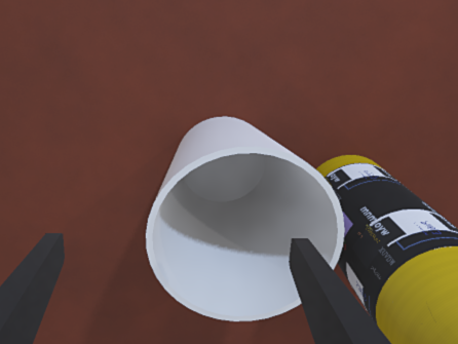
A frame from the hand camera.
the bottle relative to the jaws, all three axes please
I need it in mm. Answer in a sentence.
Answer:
That's 99 millimetres right, 33 millimetres down and 31 millimetres forward.
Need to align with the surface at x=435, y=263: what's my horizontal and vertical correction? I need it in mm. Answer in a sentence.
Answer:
Move 106 millimetres right and 29 millimetres down to align with the surface at x=435, y=263.
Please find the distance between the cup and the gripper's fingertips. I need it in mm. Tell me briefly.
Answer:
My estimate: 141 millimetres.
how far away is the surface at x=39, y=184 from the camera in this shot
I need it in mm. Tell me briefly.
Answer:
284 millimetres from the camera.
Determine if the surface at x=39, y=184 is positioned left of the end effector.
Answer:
yes
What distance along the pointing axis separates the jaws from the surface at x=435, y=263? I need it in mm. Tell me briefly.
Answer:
Close to 32 millimetres.
